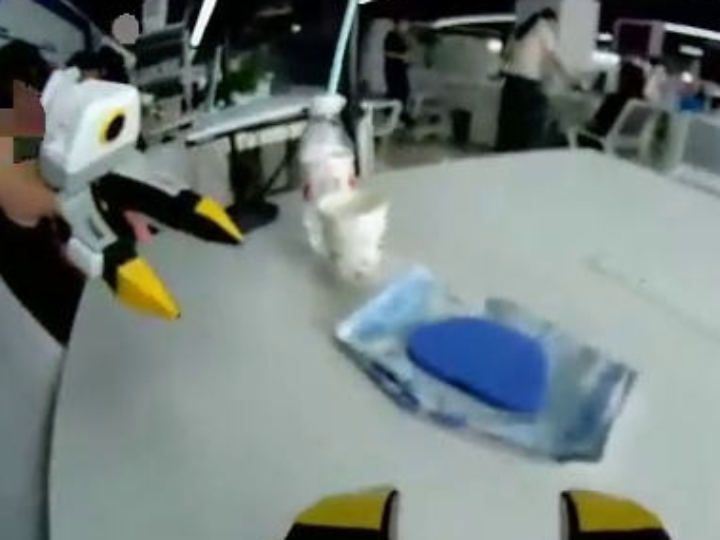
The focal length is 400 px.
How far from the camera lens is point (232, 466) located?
0.228 m

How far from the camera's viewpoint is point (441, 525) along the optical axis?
17.8 cm

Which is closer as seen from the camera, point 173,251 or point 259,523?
point 259,523

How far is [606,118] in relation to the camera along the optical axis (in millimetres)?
2250

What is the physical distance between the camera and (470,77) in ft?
14.479

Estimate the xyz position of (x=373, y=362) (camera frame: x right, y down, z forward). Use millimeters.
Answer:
(9, 66, 287)

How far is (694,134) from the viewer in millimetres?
1447

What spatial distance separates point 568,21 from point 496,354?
5266mm

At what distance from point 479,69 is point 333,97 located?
4.941 m

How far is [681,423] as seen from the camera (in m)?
0.196

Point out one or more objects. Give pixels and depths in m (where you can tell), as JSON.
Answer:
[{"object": "long pale ruler strip", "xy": [701, 324], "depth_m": 0.280}, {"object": "clear bag", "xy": [483, 366]}]

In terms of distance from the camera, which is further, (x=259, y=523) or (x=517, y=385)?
(x=517, y=385)

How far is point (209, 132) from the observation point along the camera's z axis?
1.932 feet

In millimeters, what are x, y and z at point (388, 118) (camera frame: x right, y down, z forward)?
(158, -1105, 2821)

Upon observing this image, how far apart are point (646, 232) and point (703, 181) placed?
5.473 feet

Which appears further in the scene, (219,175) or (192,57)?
(192,57)

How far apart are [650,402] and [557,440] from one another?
0.307ft

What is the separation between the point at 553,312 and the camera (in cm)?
32.7
